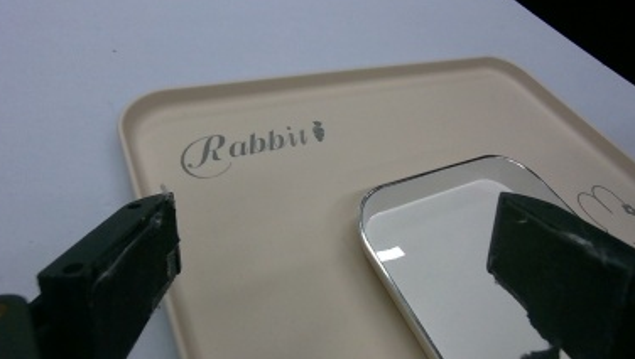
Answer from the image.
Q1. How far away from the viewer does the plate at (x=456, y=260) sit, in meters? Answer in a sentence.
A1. The distance from the camera to the plate at (x=456, y=260) is 0.221 meters.

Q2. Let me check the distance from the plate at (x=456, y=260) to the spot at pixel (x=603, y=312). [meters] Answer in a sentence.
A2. Taking depth into account, the plate at (x=456, y=260) and the spot at pixel (x=603, y=312) are 0.159 meters apart.

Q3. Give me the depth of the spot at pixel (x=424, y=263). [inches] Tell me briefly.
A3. The depth of the spot at pixel (x=424, y=263) is 8.4 inches.

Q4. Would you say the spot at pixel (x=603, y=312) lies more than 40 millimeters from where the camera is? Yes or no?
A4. Yes

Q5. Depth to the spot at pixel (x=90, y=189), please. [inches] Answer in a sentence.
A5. The spot at pixel (x=90, y=189) is at a depth of 7.5 inches.

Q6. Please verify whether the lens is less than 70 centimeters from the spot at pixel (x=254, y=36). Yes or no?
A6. Yes

